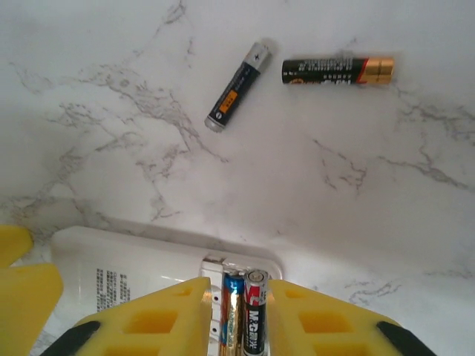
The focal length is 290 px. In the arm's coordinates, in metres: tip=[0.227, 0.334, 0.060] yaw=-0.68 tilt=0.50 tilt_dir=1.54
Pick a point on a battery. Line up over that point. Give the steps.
Battery: pixel (248, 72)
Going straight down, the gripper lands at: (271, 252)
Error right in the image ≈ -0.008 m
Error up in the image ≈ 0.081 m
Image right, in the arm's axes = (cos(yaw), sin(yaw)) = (cos(-0.68), sin(-0.68)) = (0.778, -0.629)
Image up, in the arm's axes = (-sin(yaw), cos(yaw)) = (0.629, 0.778)
Move = error right · image right + error up · image up = -0.008 · (0.778, -0.629) + 0.081 · (0.629, 0.778) = (0.045, 0.068) m
New position = tip + move = (0.227, 0.334) + (0.045, 0.068) = (0.272, 0.402) m
Length of the move = √(0.045² + 0.068²) = 0.082 m
Already lined up (within 0.02 m)? 0.082 ≥ 0.02, so no
